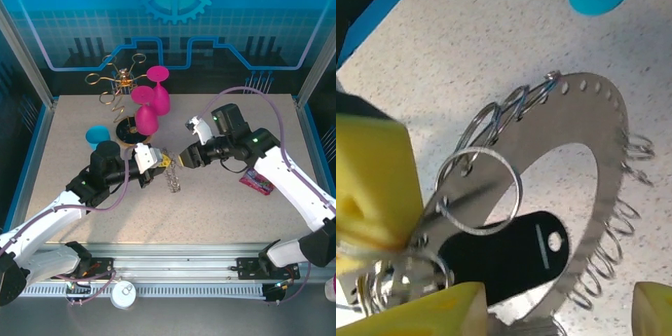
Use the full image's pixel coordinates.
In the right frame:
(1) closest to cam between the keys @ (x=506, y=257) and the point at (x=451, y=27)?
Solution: the keys @ (x=506, y=257)
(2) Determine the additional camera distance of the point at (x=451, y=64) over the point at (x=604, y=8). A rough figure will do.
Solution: 10 centimetres
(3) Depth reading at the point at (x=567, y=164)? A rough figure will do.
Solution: 40 centimetres
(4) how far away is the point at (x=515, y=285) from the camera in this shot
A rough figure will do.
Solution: 13 centimetres
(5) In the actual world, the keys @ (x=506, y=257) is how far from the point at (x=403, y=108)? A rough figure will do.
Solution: 46 centimetres
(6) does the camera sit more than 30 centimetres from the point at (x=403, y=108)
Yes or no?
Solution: yes
